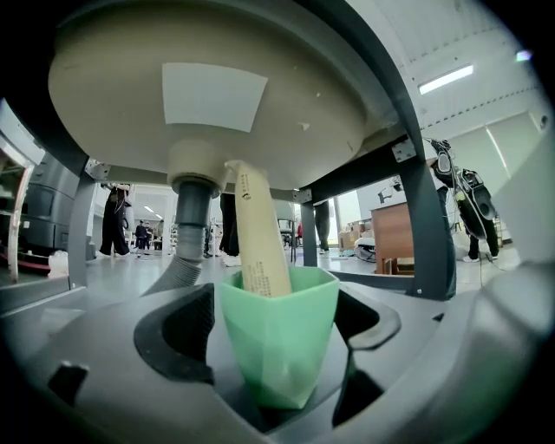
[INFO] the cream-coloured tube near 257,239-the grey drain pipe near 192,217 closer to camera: The cream-coloured tube
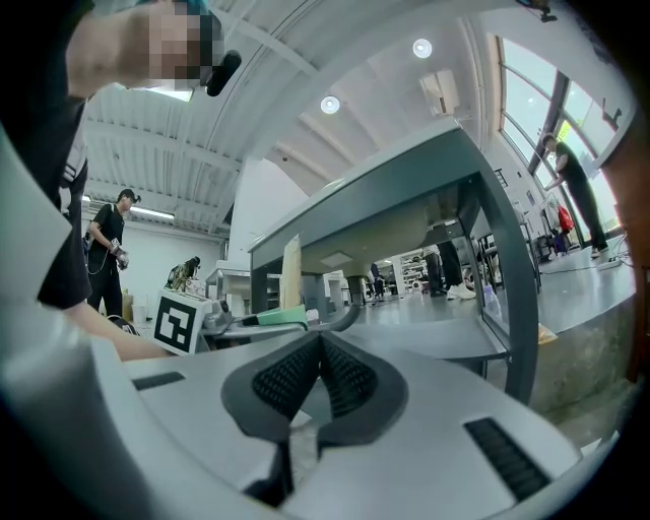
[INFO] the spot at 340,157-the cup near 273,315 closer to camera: The cup near 273,315
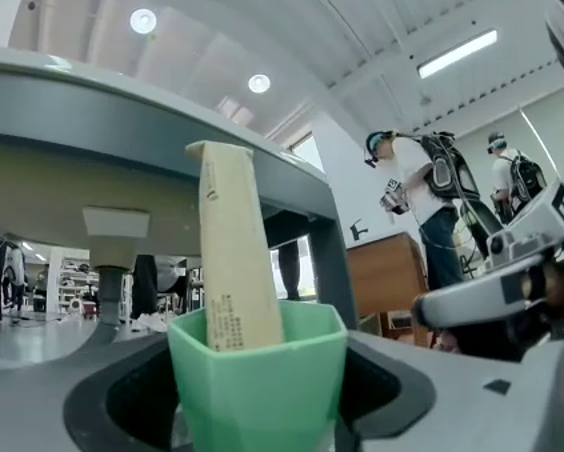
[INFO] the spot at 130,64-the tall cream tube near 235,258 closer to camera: The tall cream tube near 235,258
